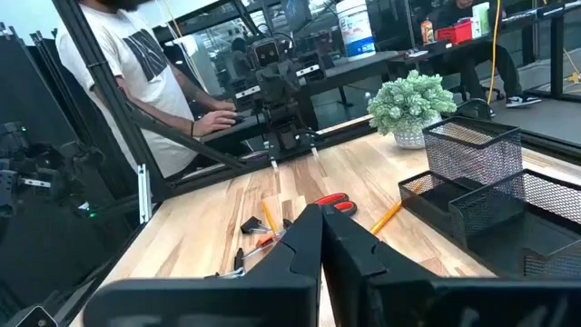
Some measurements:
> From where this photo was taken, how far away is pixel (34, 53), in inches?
49.0 inches
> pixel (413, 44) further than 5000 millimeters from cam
no
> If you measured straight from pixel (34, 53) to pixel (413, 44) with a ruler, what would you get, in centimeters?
262.3 centimeters
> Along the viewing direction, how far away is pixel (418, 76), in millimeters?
557 millimeters
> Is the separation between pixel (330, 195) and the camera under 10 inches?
no
